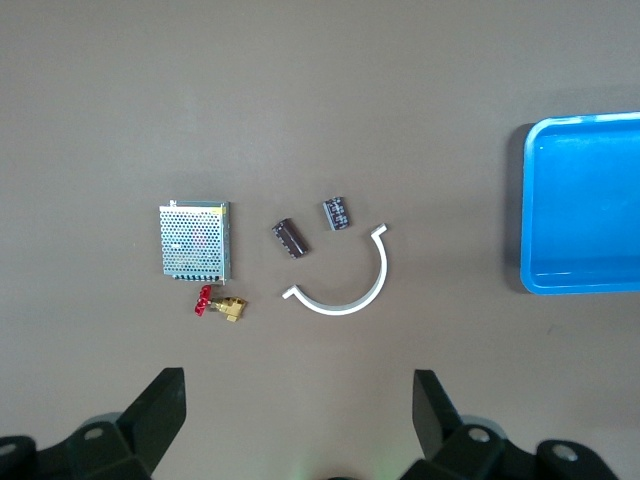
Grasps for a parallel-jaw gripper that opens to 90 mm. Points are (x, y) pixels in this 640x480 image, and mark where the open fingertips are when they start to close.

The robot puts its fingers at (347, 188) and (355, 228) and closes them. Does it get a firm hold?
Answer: No

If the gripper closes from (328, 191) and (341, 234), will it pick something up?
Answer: Yes

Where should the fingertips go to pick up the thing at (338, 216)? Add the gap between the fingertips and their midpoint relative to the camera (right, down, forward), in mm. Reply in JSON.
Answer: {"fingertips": [[322, 218], [351, 207]], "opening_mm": 48, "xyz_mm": [21, -49, 614]}

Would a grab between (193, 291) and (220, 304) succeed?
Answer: Yes

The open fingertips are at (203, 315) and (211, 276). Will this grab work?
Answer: No

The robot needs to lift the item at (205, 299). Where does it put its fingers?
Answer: [[196, 293], [218, 299]]

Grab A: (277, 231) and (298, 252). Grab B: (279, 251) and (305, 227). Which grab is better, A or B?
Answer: B

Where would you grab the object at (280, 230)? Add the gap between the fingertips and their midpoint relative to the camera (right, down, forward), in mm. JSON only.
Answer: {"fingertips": [[279, 246], [302, 229]], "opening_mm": 46, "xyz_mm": [-51, -10, 626]}

